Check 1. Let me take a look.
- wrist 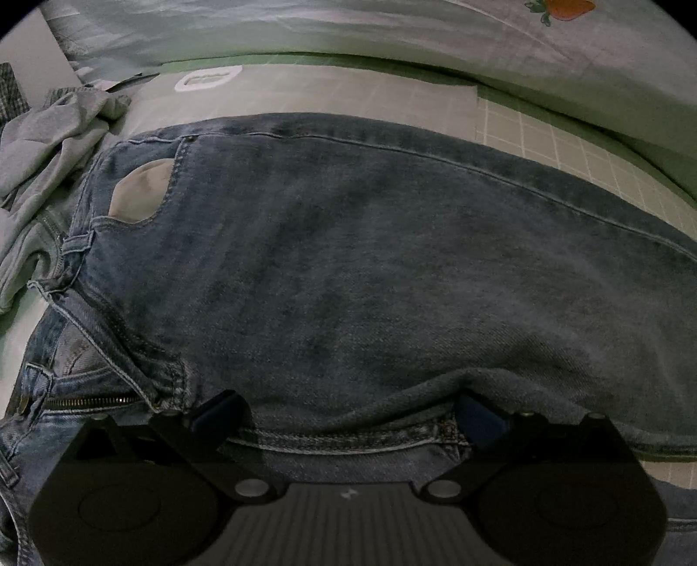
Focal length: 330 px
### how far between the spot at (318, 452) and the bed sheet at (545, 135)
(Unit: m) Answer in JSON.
{"answer_m": 0.333}

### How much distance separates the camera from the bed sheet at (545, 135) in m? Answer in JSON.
{"answer_m": 0.239}

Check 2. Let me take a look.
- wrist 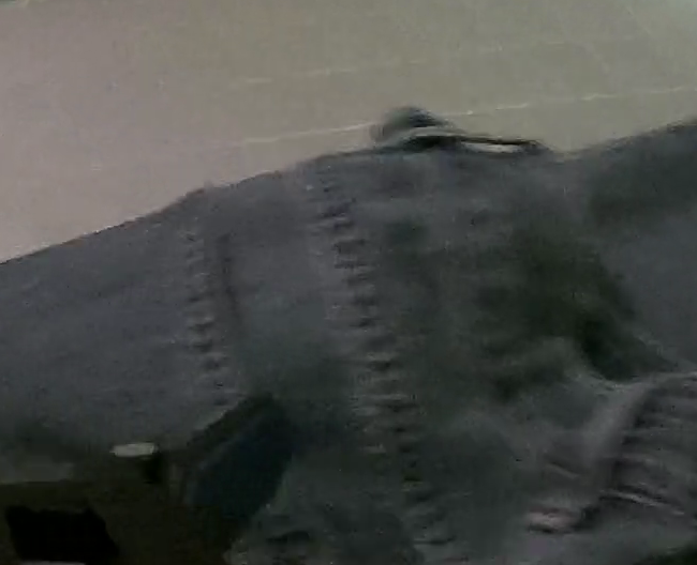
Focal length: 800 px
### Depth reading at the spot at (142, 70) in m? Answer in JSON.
{"answer_m": 0.389}

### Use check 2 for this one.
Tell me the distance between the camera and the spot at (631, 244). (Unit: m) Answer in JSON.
{"answer_m": 0.275}

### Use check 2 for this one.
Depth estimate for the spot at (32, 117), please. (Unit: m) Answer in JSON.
{"answer_m": 0.374}

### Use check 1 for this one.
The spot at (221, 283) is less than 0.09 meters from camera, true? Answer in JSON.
{"answer": false}

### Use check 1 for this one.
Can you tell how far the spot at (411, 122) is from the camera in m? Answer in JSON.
{"answer_m": 0.239}

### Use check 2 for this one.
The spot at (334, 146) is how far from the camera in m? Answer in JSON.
{"answer_m": 0.343}

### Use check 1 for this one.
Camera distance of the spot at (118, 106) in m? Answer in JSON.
{"answer_m": 0.279}

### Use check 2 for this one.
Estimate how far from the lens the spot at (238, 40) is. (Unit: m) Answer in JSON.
{"answer_m": 0.398}

